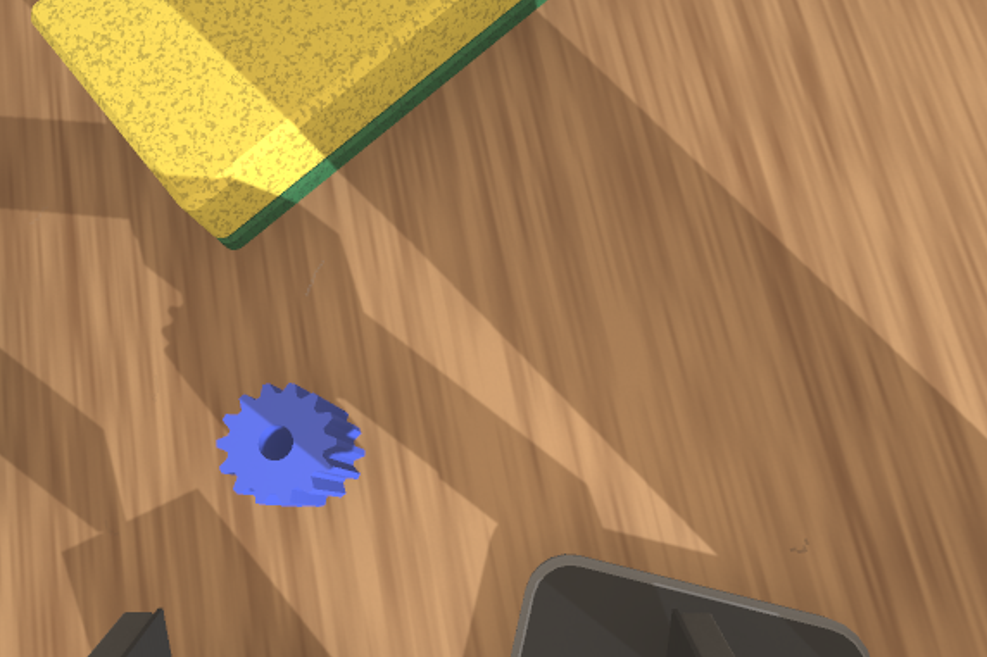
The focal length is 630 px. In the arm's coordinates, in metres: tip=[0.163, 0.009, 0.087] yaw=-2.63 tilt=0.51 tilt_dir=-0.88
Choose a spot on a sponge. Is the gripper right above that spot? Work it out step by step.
Sponge: at (266, 78)
Where the gripper would land: (434, 627)
Gap right in the image ≈ -0.037 m
Gap up in the image ≈ 0.123 m
Image right, in the arm's axes = (cos(yaw), sin(yaw)) = (cos(-2.63), sin(-2.63)) = (-0.872, -0.490)
Image up, in the arm's axes = (-sin(yaw), cos(yaw)) = (0.490, -0.872)
Move = gap right · image right + gap up · image up = -0.037 · (-0.872, -0.490) + 0.123 · (0.490, -0.872) = (0.093, -0.089) m
New position = tip + move = (0.163, 0.009) + (0.093, -0.089) = (0.256, -0.080) m
Distance to move = √(0.093² + (-0.089)²) = 0.129 m
Lined up (within 0.02 m)? 0.129 ≥ 0.02, so no
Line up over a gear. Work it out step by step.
Gear: at (273, 442)
Where the gripper would land: (434, 627)
Gap right in the image ≈ -0.033 m
Gap up in the image ≈ 0.041 m
Image right, in the arm's axes = (cos(yaw), sin(yaw)) = (cos(-2.63), sin(-2.63)) = (-0.872, -0.490)
Image up, in the arm's axes = (-sin(yaw), cos(yaw)) = (0.490, -0.872)
Move = gap right · image right + gap up · image up = -0.033 · (-0.872, -0.490) + 0.041 · (0.490, -0.872) = (0.049, -0.020) m
New position = tip + move = (0.163, 0.009) + (0.049, -0.020) = (0.212, -0.011) m
Distance to move = √(0.049² + (-0.020)²) = 0.053 m
Lined up before moving (within 0.02 m)? 0.053 ≥ 0.02, so no
